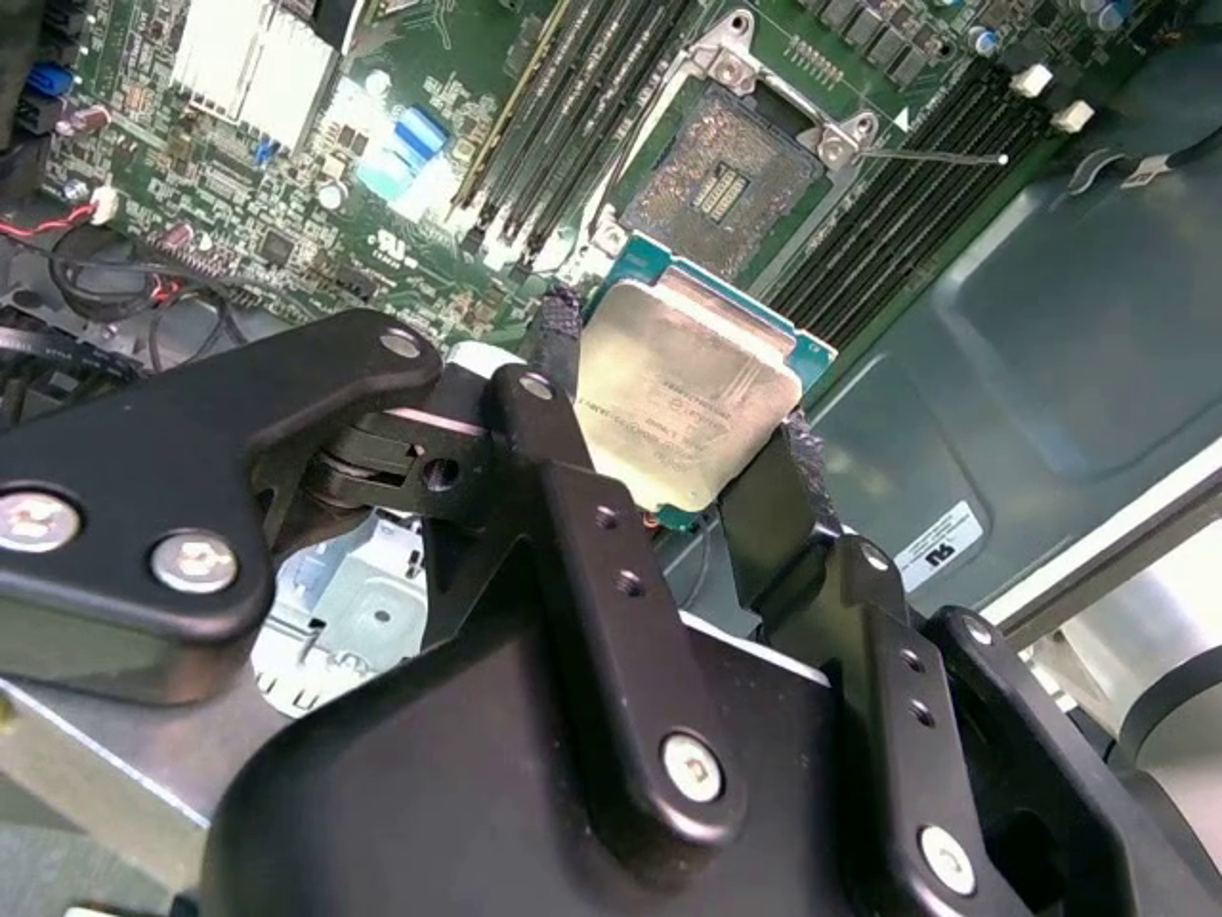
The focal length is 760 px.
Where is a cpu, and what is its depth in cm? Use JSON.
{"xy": [697, 365], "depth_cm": 14.0}
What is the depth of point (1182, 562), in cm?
33.0
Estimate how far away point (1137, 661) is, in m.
0.327
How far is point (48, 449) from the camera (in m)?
0.063
